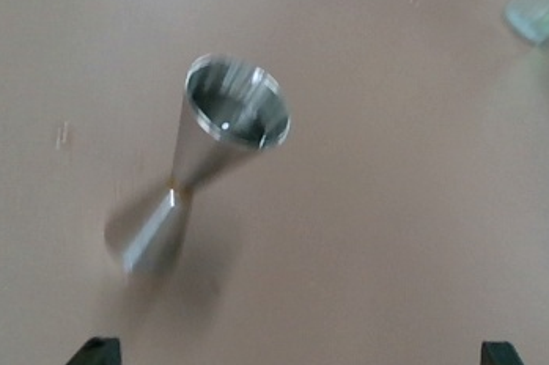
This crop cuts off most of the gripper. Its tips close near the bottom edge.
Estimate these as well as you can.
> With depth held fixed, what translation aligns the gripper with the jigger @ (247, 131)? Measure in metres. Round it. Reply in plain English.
Needs 0.03m to the left and 0.05m up to point at the jigger.
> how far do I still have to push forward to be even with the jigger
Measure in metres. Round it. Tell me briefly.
About 0.11m, forward only.
